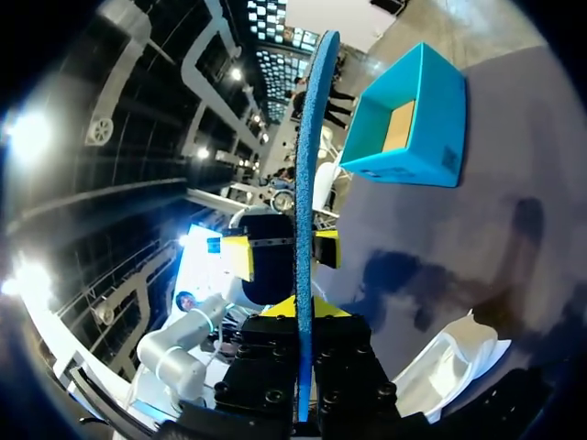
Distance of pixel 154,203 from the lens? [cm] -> 444.3 cm
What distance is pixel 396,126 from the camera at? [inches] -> 20.9 in
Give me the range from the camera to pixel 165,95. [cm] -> 317.2 cm
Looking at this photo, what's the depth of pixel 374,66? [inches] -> 114.6 in
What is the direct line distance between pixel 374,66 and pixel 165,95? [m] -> 5.192 m
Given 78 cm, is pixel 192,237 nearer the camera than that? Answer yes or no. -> No
